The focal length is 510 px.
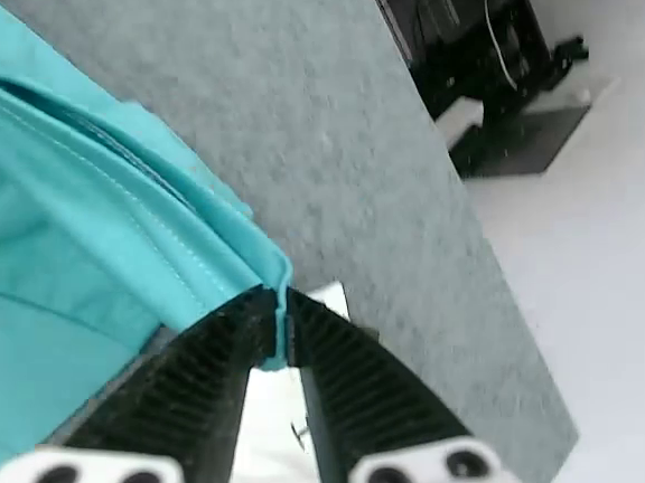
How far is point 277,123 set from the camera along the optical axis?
0.362 m

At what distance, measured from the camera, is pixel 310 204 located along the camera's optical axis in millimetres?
379

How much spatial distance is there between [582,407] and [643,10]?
37.00 inches

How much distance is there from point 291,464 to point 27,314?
0.181 m

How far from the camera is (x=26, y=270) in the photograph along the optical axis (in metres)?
0.269

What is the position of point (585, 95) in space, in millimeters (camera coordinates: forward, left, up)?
(1066, -547, 305)

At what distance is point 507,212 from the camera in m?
0.977

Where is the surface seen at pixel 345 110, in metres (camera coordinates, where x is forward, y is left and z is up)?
(0.395, -0.018, 0.103)

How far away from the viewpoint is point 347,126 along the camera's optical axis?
1.301 ft

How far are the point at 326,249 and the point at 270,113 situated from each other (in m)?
0.110

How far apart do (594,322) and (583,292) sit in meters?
0.058

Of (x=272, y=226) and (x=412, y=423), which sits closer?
(x=412, y=423)

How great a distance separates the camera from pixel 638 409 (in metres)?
0.584

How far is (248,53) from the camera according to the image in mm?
348

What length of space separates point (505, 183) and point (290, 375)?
83.7 centimetres

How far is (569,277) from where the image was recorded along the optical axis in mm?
780

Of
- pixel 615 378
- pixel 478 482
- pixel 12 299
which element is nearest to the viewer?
pixel 478 482

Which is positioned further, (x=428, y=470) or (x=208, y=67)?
(x=208, y=67)

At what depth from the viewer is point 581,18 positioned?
3.977 ft

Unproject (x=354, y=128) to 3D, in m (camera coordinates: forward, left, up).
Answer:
(0.400, -0.025, 0.090)

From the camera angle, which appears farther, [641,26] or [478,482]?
[641,26]

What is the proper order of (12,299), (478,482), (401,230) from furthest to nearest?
1. (401,230)
2. (12,299)
3. (478,482)

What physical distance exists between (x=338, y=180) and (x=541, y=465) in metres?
0.391
